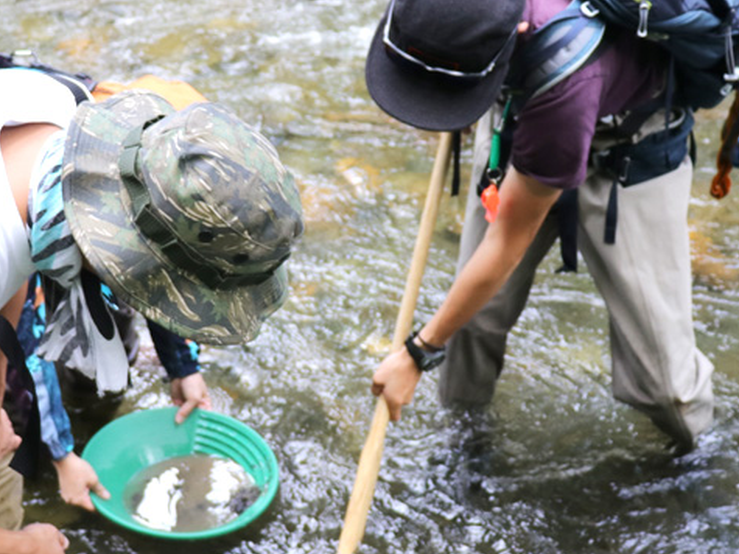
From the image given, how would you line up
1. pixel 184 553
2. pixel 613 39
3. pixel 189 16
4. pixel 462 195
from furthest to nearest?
pixel 189 16 → pixel 462 195 → pixel 184 553 → pixel 613 39

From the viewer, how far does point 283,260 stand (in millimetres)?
1728

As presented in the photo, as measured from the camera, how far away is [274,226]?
5.25 ft

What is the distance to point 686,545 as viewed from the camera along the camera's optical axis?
301 cm

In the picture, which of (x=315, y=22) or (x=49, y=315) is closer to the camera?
(x=49, y=315)

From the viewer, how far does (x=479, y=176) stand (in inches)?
111

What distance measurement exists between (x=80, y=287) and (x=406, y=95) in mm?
810

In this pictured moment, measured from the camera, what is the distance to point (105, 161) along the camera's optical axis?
62.4 inches

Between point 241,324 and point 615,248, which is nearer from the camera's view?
point 241,324

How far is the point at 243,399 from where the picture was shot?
137 inches

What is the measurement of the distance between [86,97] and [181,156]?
53 cm

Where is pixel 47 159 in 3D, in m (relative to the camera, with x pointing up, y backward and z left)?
(0.19, -1.65, 0.51)

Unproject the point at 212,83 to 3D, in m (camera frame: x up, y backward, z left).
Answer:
(0.95, -5.22, 0.78)

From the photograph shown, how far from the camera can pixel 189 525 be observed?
9.79 ft

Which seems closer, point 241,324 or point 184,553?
point 241,324

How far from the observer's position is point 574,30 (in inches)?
89.9

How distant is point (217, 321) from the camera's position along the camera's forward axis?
1.65 m

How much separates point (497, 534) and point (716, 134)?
8.85ft

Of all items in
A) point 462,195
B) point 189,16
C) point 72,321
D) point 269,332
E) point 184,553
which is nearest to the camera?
point 72,321

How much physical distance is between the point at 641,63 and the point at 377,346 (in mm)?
1557

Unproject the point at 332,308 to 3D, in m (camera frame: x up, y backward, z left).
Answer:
(-0.12, -3.89, 0.14)

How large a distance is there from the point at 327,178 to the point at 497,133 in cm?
208

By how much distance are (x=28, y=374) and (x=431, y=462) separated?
128 cm
